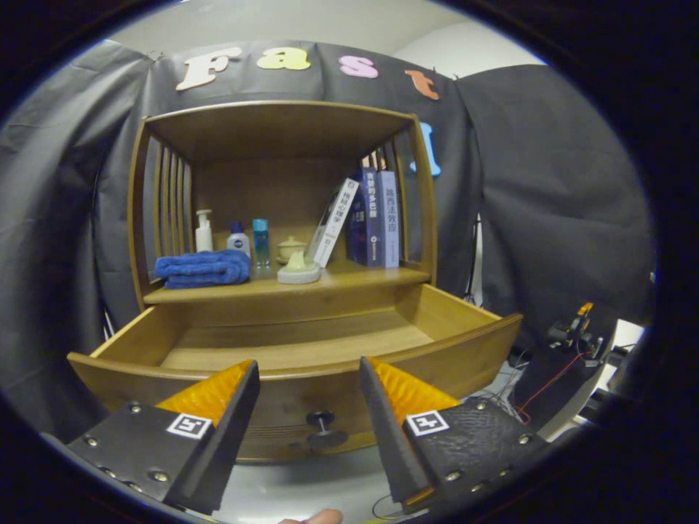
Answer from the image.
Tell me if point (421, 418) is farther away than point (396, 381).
Nope.
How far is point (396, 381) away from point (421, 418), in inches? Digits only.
1.7
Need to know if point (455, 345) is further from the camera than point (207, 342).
Nope.
